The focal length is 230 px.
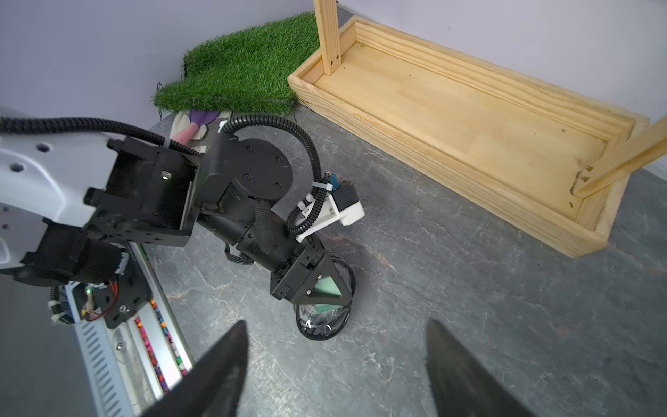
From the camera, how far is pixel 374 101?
0.50 metres

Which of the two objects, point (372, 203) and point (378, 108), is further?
point (378, 108)

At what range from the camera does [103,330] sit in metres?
0.38

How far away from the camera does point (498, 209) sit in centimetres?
36.3

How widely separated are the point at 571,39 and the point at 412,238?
408 mm

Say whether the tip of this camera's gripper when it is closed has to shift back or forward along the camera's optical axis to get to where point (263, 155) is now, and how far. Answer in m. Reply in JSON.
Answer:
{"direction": "forward", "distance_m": 0.111}

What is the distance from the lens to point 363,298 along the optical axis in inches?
13.81

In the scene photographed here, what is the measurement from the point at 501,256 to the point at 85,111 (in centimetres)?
82.6

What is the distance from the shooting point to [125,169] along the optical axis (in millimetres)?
177

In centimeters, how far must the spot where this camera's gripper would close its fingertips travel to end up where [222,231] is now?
14.6

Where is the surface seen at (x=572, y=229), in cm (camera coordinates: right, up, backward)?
(31.2, -3.4, -30.6)

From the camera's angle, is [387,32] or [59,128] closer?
[59,128]

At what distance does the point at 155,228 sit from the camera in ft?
0.60

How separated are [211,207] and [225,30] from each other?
0.59 meters

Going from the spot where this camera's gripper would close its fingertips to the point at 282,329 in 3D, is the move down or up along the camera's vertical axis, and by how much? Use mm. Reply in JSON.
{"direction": "down", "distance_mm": 125}

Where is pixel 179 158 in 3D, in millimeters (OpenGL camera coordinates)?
(-132, 34, -198)

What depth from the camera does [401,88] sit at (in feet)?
1.65

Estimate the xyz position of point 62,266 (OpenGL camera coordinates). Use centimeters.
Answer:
(-37.4, -8.2, -32.0)

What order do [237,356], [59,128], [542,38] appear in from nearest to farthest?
[237,356]
[59,128]
[542,38]

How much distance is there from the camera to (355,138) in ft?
1.55

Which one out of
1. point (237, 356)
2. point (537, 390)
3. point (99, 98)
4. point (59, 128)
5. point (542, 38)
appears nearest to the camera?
point (237, 356)

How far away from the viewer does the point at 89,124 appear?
0.528ft

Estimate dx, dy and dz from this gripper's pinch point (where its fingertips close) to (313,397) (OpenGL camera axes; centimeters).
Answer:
(-2.9, -19.0, -21.4)

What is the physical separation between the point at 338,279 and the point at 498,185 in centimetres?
26.6

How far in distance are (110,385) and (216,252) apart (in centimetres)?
21.9

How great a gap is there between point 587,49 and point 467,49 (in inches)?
7.86

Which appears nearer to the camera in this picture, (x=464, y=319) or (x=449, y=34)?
(x=464, y=319)
